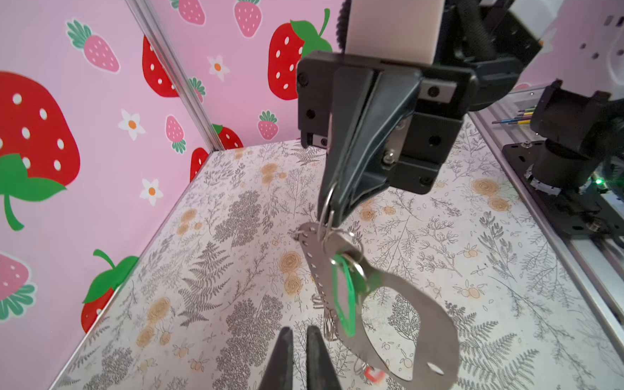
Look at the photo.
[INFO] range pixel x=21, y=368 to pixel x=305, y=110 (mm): 549
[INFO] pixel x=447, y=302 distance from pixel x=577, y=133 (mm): 252
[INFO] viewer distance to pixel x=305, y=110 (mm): 168
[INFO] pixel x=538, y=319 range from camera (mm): 282
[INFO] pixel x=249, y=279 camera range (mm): 399
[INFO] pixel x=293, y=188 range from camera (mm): 538
